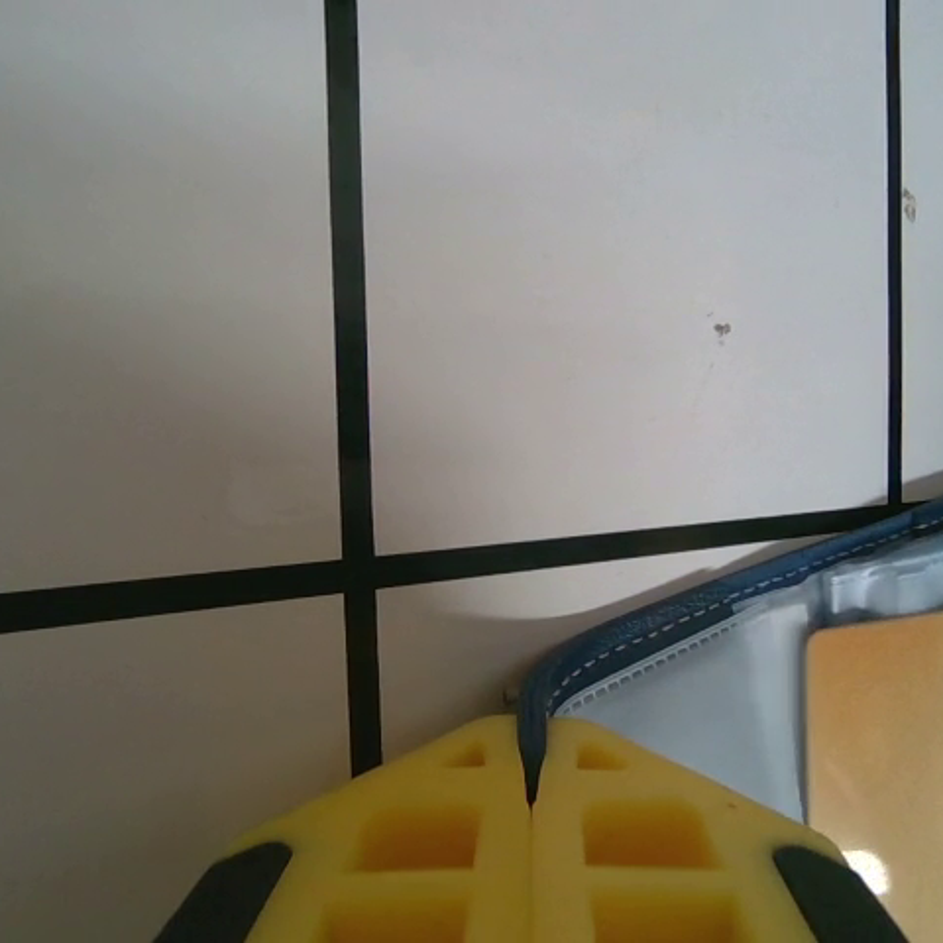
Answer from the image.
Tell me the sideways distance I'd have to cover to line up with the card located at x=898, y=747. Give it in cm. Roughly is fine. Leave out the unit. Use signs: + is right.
6
